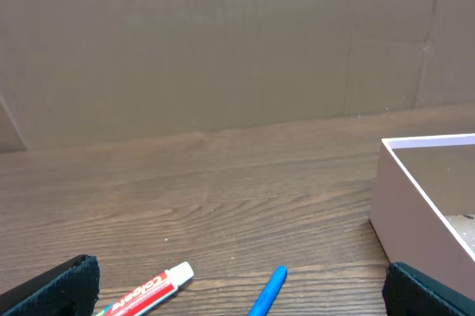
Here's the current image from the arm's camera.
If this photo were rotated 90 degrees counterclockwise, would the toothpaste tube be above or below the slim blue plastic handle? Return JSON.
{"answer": "below"}
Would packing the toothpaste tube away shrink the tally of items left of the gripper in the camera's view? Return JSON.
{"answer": "yes"}
